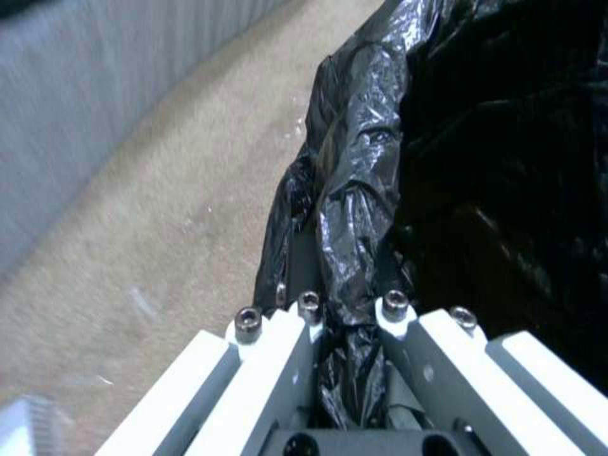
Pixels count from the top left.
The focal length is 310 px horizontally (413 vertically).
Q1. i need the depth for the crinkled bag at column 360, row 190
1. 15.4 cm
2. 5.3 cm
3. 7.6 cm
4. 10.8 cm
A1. 4

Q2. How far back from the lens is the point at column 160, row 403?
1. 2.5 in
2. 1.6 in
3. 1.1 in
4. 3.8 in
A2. 1

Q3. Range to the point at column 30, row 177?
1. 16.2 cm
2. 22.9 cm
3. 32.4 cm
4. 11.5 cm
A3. 3

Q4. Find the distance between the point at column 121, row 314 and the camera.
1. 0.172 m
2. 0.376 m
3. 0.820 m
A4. 2

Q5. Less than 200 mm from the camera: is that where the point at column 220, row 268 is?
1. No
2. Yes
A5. 1

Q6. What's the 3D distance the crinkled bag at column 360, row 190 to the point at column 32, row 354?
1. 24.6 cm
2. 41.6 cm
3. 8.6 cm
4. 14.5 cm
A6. 2

